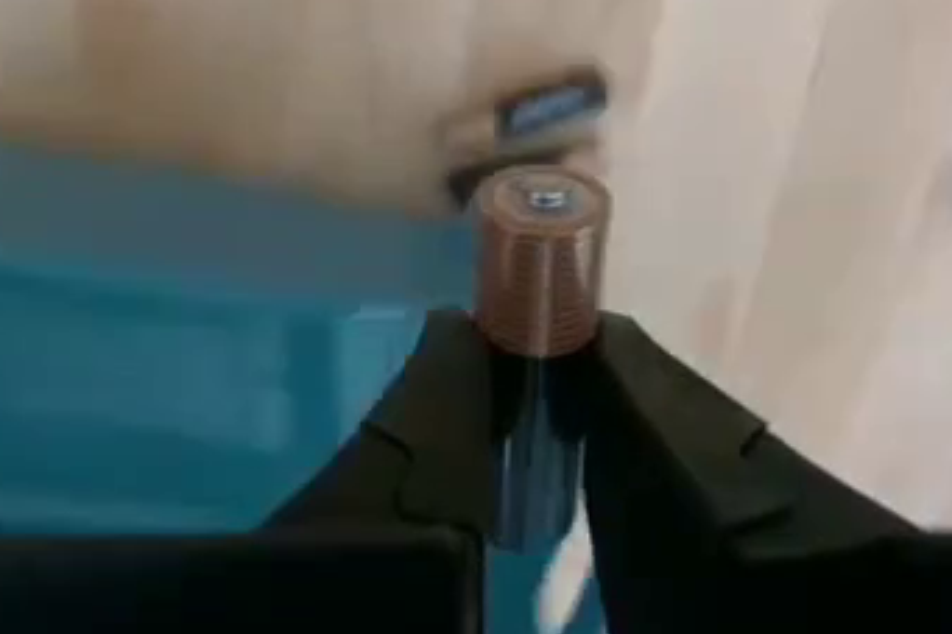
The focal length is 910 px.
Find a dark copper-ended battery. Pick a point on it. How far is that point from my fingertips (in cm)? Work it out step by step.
Where the fingertips would meet: pixel (545, 347), depth ≈ 10.9 cm
Dark copper-ended battery: pixel (540, 202), depth ≈ 9.5 cm
Ahead = object depth - fingertip depth = 9.5 - 10.9 = -1.4 cm
Right of the fingertips ≈ -0.2 cm
Down from the fingertips ≈ -1.8 cm
Total distance = sqrt(ahead^2 + right^2 + down^2) = sqrt((-1.4)^2 + (-0.2)^2 + (-1.8)^2) = 2.3 cm
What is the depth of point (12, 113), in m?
0.216
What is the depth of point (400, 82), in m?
0.224
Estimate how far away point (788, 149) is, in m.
0.246
